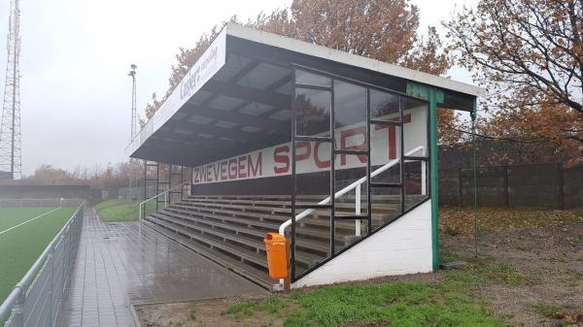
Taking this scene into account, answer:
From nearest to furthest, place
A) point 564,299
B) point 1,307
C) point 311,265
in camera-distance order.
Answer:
point 1,307 < point 564,299 < point 311,265

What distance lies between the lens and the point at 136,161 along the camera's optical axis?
49.0 meters

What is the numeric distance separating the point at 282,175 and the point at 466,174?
7707mm

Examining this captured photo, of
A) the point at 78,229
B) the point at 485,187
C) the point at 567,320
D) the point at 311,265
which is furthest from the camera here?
the point at 485,187

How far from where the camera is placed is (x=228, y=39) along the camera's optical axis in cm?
686

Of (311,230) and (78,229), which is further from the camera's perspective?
(78,229)

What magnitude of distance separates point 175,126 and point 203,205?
520 centimetres

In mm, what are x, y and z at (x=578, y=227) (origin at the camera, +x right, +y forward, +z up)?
(7372, 12109, -1647)

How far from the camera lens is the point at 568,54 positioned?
13.2 meters

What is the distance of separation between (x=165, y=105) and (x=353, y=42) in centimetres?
930

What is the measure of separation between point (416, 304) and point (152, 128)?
1025cm

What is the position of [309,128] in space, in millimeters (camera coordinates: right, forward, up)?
(290, 7602, 564)

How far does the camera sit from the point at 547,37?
13703 millimetres

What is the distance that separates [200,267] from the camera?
9.27 meters

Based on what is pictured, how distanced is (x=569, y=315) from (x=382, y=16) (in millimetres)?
15091

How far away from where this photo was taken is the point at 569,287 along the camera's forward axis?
684cm

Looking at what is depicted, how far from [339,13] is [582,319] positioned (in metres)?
15.4

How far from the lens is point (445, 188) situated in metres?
18.3

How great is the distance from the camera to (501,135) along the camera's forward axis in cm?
1589

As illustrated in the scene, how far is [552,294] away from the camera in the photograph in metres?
6.43

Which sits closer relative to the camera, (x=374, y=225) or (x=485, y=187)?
(x=374, y=225)

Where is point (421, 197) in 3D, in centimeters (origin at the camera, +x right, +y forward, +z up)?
(226, 822, -59)

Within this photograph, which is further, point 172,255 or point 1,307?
point 172,255
